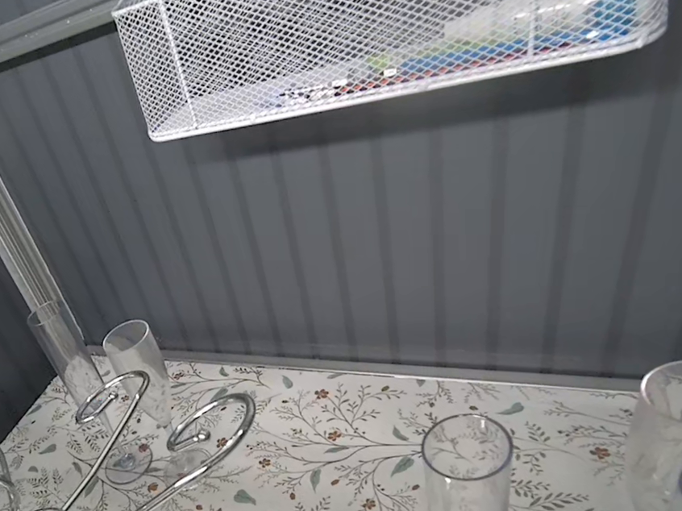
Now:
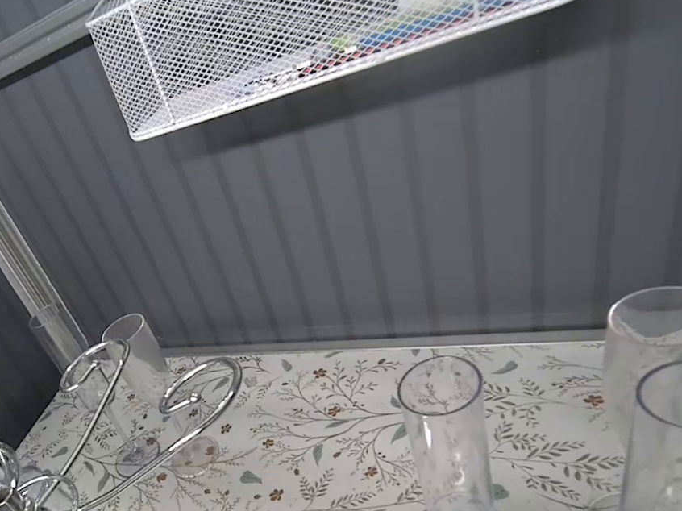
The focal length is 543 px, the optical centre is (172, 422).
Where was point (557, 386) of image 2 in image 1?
[563, 434]
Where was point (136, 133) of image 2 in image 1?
[155, 133]
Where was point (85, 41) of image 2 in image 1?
[109, 28]
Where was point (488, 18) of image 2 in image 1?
[542, 57]
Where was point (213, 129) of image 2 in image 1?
[235, 136]
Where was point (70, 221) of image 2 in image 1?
[75, 211]
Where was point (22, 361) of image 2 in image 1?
[15, 350]
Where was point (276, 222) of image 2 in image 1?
[289, 235]
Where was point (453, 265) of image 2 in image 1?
[467, 299]
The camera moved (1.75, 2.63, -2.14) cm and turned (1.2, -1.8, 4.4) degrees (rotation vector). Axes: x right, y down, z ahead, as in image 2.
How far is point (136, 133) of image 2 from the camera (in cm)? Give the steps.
Match in image 1: (155, 133)
Lens distortion: small, but non-square pixels can throw off triangulation
Estimated depth ≈ 56.6 cm
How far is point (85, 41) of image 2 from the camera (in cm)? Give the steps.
Match in image 1: (109, 28)
Lens distortion: small, but non-square pixels can throw off triangulation
Estimated depth ≈ 65.4 cm
